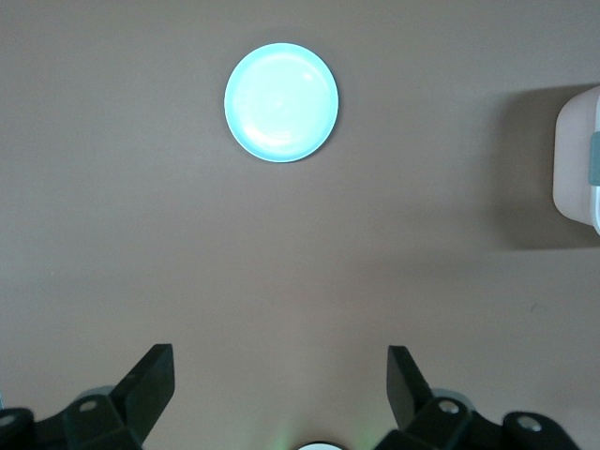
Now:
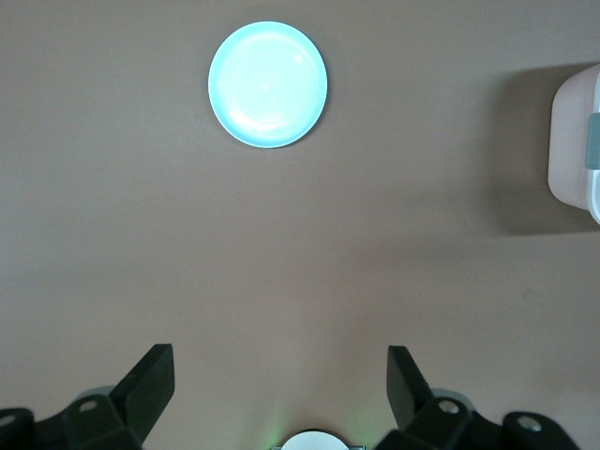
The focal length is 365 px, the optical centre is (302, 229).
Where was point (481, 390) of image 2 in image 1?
[488, 405]
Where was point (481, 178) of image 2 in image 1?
[487, 194]
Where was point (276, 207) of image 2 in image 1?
[286, 219]
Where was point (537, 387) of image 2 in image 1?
[545, 403]
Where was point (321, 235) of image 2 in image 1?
[330, 247]
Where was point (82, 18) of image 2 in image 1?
[108, 39]
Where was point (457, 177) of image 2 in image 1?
[463, 192]
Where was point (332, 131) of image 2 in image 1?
[342, 147]
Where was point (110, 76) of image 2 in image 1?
[131, 93]
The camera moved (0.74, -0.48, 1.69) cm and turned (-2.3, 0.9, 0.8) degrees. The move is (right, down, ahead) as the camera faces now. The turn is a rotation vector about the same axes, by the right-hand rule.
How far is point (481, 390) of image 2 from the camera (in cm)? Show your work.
Same point in image 1: (488, 405)
Lens distortion: small
Corrected for the turn = (488, 405) rotated by (2.3, -0.9, -0.8) degrees = (480, 384)
Shift in y = 384 - 390 = -6 px, too small to triangulate
Depth by eye ~ 65.7 cm
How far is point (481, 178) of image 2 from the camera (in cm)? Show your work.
Same point in image 1: (487, 194)
Lens distortion: small
Corrected for the turn = (487, 194) rotated by (2.3, -0.9, -0.8) degrees = (480, 177)
Shift in x = 480 - 481 = -1 px, too small to triangulate
Depth by eye ~ 58.1 cm
